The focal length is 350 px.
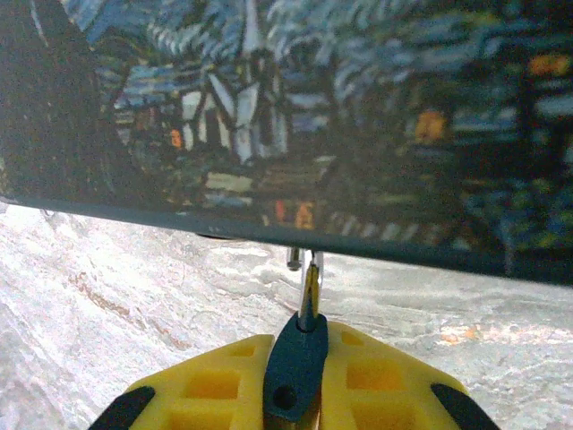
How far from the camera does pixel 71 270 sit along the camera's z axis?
25.3 centimetres

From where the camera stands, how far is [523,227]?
1.79 inches

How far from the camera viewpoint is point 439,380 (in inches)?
2.55

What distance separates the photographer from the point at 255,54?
52mm

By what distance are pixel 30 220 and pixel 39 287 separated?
59 mm

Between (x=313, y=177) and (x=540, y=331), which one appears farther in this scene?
(x=540, y=331)

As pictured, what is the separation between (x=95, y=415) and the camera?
0.941 feet

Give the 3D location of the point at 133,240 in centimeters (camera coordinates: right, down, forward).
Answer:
(-9.0, 1.5, 20.2)

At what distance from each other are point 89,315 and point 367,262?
222 millimetres

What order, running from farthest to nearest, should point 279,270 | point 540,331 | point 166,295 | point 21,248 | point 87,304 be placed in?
point 21,248, point 87,304, point 166,295, point 279,270, point 540,331

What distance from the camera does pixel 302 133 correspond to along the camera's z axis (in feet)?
0.173

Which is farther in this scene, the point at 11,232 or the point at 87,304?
the point at 11,232

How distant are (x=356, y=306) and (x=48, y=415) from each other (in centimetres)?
37.9

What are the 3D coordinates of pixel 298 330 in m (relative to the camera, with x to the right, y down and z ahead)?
(0.002, 0.025, 0.075)

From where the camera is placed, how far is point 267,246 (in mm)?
150

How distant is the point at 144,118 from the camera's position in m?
0.061

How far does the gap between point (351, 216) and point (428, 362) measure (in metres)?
0.095

